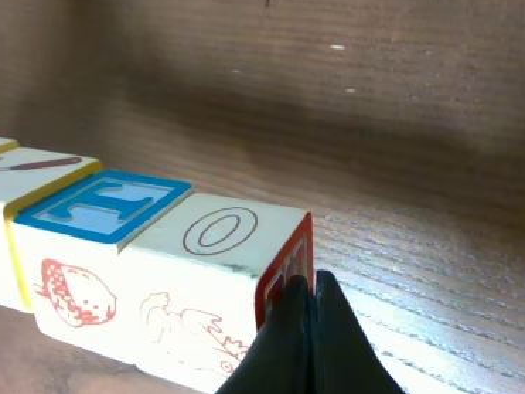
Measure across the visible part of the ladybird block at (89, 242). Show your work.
Real size ~ 4.3 cm
Edges: (57, 338), (113, 171)
Size in pixels = sqrt((113 - 57)**2 + (338 - 171)**2) = 176 px
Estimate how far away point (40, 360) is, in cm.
21.8
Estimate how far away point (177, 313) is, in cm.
9.2
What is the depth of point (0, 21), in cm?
26.7
